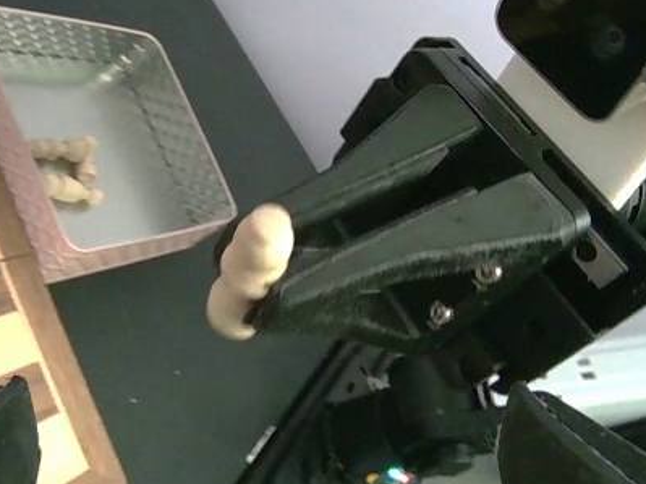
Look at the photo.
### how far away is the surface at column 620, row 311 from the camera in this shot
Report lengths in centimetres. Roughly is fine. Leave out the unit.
18

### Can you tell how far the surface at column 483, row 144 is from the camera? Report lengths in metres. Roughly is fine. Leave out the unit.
0.18

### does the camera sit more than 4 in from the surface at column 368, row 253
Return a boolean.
true

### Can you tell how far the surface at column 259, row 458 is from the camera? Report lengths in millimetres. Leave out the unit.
475

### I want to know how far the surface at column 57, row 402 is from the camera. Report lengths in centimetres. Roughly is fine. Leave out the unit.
33

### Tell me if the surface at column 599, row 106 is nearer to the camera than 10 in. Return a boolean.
true

